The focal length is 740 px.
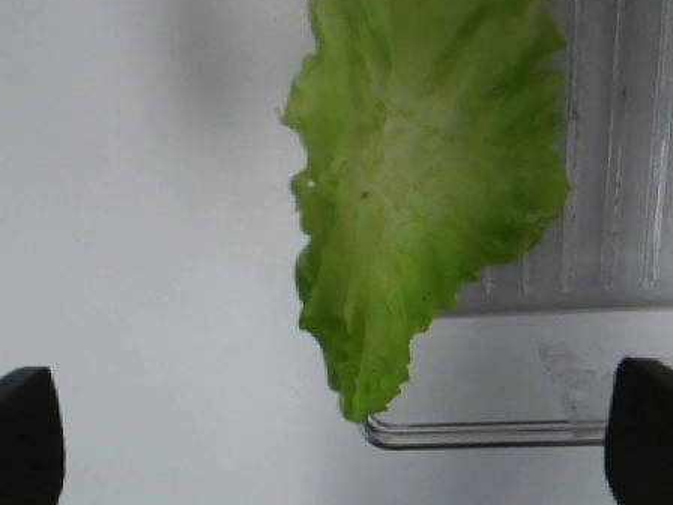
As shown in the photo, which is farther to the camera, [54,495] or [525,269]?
[525,269]

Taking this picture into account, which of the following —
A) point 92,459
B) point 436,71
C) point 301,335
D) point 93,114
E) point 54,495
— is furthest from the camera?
point 92,459

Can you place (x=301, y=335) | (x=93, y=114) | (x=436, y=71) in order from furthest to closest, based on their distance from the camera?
1. (x=301, y=335)
2. (x=93, y=114)
3. (x=436, y=71)

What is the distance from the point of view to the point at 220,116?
201 millimetres

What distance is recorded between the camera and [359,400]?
0.153m

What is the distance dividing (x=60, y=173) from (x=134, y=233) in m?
0.026

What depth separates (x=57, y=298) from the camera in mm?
226

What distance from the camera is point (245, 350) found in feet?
0.755

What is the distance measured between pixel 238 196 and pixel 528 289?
88 mm

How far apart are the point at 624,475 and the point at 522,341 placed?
10.6 centimetres

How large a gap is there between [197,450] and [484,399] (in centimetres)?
9.4

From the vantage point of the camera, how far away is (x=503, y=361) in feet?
0.744

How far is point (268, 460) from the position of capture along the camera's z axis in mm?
246

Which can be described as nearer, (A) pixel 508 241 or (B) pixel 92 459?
(A) pixel 508 241

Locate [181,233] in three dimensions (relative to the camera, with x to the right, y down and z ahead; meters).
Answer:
(-0.045, -0.006, 0.216)

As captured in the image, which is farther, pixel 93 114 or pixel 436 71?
pixel 93 114

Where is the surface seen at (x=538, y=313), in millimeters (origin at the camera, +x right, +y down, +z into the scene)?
(59, 18, 219)

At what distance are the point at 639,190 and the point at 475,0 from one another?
0.071 meters

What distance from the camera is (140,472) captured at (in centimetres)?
25.0

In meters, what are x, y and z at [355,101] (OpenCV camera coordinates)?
(0.004, -0.030, 0.147)

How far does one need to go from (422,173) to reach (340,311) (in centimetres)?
6.1

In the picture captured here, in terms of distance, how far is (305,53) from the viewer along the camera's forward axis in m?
0.194

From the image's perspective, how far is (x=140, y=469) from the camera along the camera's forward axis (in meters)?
0.249
